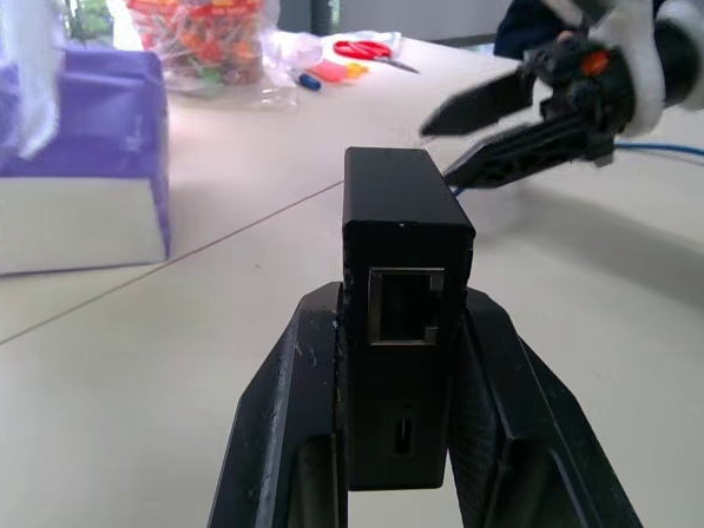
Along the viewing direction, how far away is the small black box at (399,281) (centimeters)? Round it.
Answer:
approx. 7 cm
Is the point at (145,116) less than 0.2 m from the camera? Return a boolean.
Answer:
false
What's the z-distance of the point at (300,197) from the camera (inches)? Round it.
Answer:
approx. 12 in
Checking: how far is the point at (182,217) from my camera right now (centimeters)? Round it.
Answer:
approx. 29 cm
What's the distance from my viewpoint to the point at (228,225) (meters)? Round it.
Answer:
approx. 0.28 m
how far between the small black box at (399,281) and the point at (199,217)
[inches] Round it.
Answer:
approx. 9 in
